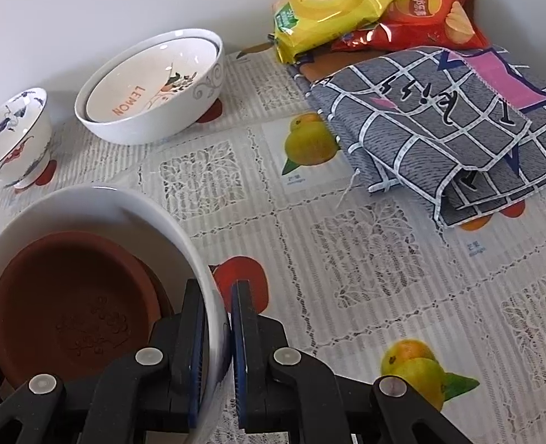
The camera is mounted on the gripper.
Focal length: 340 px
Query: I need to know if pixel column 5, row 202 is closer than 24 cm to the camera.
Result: No
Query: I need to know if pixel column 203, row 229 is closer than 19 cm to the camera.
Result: No
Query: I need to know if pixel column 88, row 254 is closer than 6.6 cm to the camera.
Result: No
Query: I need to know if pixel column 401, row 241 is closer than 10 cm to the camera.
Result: No
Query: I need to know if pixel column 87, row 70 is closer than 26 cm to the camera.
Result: No
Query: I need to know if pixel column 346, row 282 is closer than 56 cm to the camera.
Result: Yes
